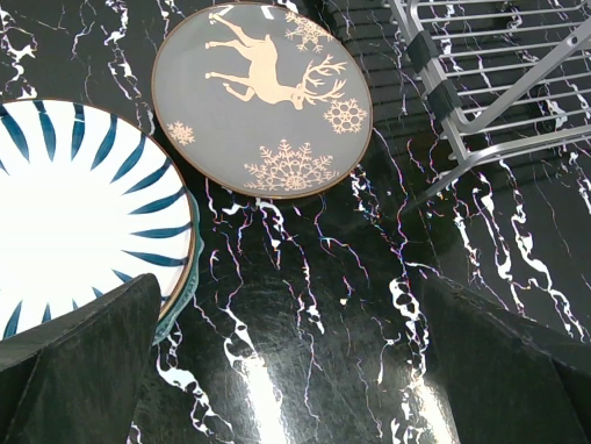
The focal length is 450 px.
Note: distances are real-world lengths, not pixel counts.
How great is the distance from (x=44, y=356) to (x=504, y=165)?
1.758ft

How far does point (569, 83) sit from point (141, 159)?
56.3cm

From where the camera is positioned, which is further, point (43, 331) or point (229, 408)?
point (229, 408)

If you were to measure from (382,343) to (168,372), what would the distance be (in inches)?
7.47

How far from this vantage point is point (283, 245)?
0.420 metres

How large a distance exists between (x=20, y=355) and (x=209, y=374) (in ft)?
0.999

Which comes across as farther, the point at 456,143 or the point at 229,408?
the point at 456,143

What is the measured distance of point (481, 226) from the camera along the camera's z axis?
487 mm

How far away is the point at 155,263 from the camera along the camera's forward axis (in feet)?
1.126

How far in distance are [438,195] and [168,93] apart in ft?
0.954

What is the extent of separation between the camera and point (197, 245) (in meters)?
0.357

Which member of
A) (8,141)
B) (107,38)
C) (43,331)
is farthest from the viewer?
(107,38)

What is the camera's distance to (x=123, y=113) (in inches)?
16.51

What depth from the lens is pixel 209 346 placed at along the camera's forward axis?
374mm

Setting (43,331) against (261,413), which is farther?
(261,413)

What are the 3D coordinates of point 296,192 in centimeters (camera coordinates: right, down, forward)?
(0.1, -2.6, 40.6)

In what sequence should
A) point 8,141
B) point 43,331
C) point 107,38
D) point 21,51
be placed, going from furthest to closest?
point 107,38 > point 21,51 > point 8,141 > point 43,331

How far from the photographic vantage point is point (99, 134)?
1.177 ft

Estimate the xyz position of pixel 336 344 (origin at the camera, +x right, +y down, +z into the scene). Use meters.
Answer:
(0.036, 0.110, 0.403)

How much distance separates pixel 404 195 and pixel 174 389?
0.946 feet

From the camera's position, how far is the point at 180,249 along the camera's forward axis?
34.8cm

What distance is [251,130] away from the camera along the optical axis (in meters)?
0.428

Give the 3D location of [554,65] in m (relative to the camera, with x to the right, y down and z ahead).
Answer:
(0.187, -0.113, 0.322)
